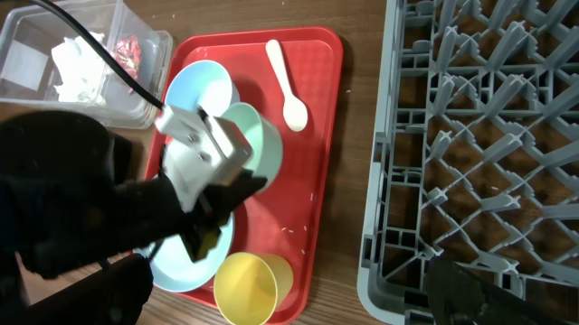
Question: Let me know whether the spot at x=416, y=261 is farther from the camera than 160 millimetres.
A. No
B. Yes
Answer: B

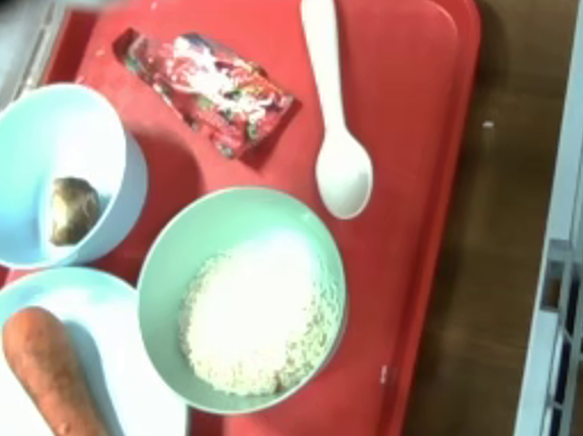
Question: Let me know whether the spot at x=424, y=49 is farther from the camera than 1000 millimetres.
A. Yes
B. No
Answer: B

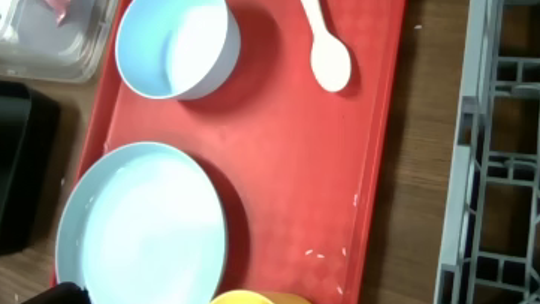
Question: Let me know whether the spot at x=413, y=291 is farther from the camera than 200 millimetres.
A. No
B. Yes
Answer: B

